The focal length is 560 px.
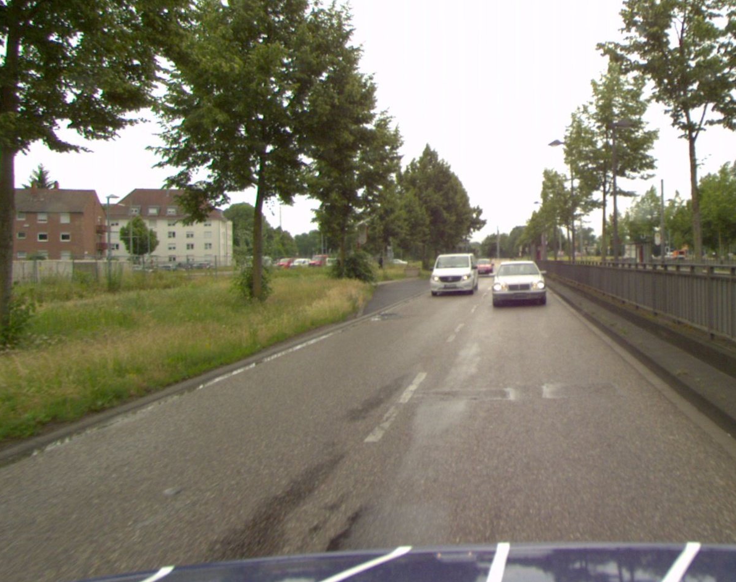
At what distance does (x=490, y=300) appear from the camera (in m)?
21.4

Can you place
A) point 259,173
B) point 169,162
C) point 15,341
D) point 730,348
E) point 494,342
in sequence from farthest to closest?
point 259,173, point 169,162, point 15,341, point 494,342, point 730,348

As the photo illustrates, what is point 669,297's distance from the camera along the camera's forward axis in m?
8.02

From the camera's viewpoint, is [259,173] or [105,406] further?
[259,173]

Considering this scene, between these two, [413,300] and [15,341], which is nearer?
[15,341]

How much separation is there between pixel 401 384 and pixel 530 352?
287 centimetres

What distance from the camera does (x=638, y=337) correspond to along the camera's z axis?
928 cm

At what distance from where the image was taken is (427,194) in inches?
2166

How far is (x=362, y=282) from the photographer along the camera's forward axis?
2866 centimetres

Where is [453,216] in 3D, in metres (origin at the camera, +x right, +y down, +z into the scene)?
(9.28, -7.68, 57.79)

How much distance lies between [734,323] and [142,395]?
7.16 metres

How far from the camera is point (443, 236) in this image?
2481 inches

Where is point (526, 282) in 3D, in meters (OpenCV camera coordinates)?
(5.48, -0.26, 18.41)

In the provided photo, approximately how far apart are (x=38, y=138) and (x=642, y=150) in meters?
14.7

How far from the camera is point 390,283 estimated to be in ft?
112

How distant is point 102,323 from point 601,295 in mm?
12923

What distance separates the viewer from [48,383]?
818cm

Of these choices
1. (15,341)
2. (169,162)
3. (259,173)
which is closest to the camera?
(15,341)

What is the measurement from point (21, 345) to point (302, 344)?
15.3 feet

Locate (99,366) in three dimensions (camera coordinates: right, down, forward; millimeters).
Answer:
(-3506, 1017, 8989)

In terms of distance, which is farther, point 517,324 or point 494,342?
point 517,324

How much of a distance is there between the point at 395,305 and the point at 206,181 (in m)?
7.67

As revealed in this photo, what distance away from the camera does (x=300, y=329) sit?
13.9 metres
